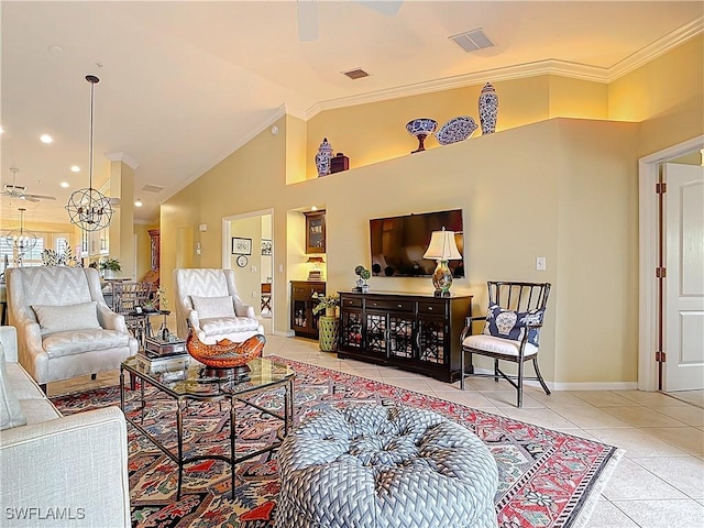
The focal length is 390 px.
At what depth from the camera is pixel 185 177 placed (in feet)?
27.7

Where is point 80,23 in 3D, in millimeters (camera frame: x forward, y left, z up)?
(4129, 2839, 2517)

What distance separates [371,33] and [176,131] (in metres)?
4.13

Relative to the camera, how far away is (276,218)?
640 cm

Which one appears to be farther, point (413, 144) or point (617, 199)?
point (413, 144)

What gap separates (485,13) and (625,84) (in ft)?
5.41

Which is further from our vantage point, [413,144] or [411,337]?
[413,144]

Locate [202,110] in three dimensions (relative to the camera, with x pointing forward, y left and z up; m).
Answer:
(6.06, 2.29, 2.36)

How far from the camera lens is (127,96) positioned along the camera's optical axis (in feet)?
17.8

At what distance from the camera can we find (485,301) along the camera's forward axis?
399 cm

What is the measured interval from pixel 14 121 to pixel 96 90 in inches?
65.8

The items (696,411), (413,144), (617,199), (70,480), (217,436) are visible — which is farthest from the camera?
(413,144)

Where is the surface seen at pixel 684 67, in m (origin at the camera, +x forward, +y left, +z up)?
(3.19, -2.69, 1.59)

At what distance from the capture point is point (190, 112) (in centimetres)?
607

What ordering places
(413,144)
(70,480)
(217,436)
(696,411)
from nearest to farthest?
1. (70,480)
2. (217,436)
3. (696,411)
4. (413,144)

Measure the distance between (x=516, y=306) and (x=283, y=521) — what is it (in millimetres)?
3043

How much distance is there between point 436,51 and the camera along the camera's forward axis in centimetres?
406

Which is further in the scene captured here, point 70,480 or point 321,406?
point 321,406

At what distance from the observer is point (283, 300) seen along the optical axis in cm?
630

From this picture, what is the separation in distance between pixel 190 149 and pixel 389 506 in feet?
24.1

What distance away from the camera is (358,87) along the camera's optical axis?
525 centimetres

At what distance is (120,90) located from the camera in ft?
17.4

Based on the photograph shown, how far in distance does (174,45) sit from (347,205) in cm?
276
